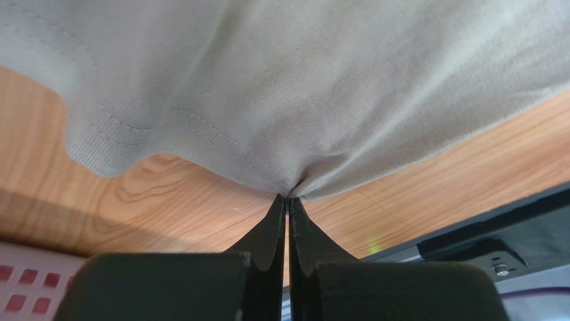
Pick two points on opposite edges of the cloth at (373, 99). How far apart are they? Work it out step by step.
True span ≈ 16.3 cm
Endpoints: (64, 99), (543, 99)
Apparent span = 543 - 64 = 479 px
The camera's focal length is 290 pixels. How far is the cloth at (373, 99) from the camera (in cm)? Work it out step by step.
Depth = focal length · true span / apparent span = 290 · 16.3 / 479 = 9.9 cm
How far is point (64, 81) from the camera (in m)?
0.088
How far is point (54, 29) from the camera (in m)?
0.077
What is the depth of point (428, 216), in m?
0.176
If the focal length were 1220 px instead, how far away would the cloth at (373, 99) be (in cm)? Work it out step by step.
Depth = focal length · true span / apparent span = 1220 · 16.3 / 479 = 41.5 cm
